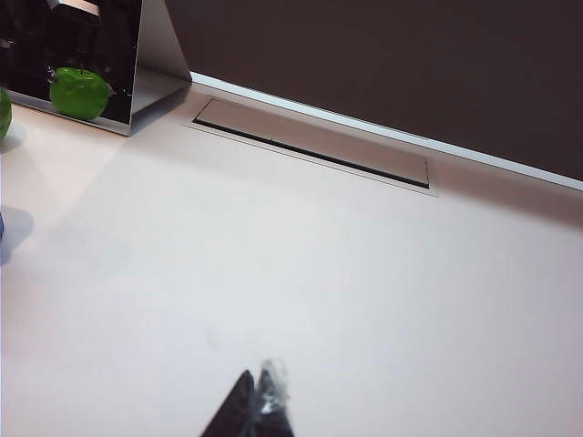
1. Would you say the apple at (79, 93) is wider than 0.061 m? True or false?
true
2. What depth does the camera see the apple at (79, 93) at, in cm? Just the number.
53.6
